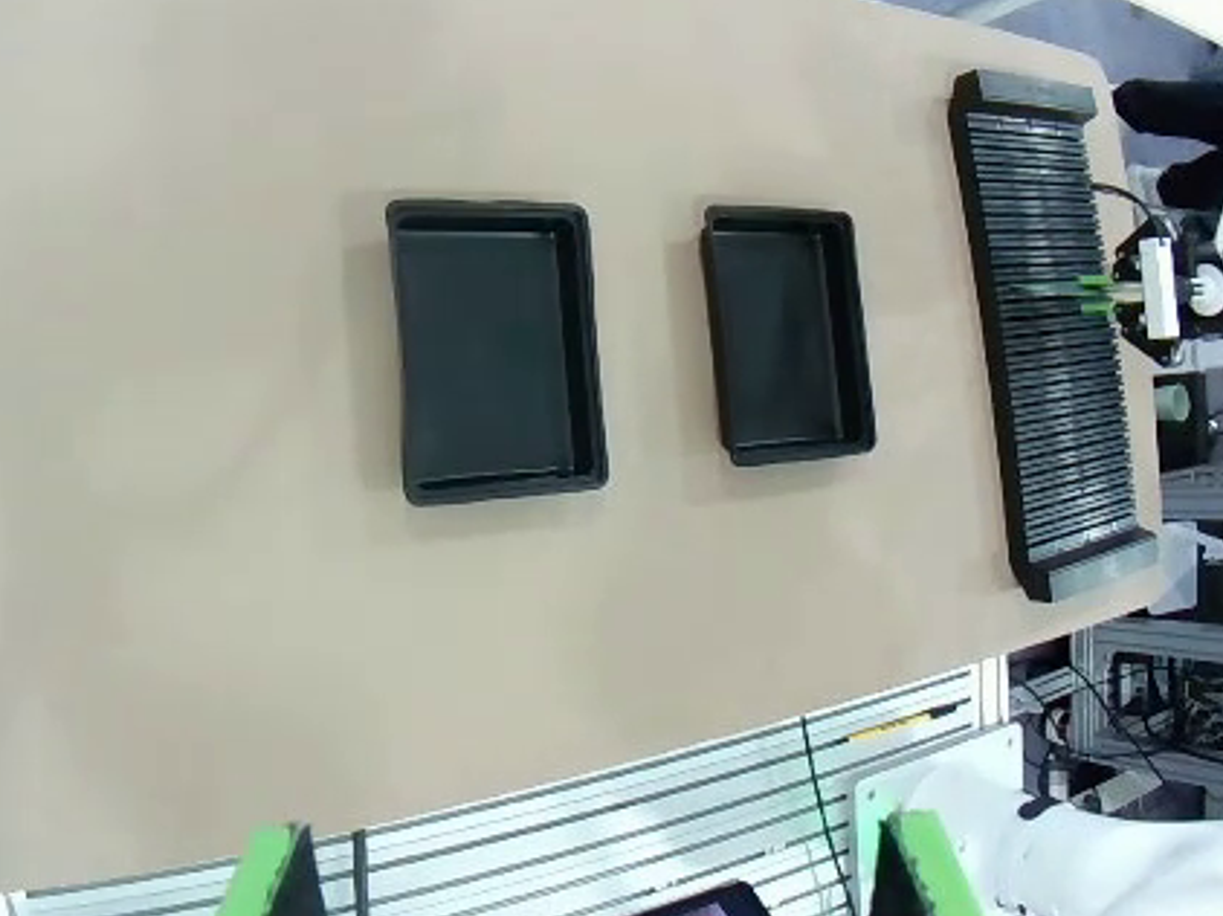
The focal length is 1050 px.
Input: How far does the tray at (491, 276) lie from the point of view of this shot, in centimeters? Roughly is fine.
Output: 68 centimeters.
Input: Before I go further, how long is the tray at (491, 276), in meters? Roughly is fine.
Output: Approximately 0.19 meters.
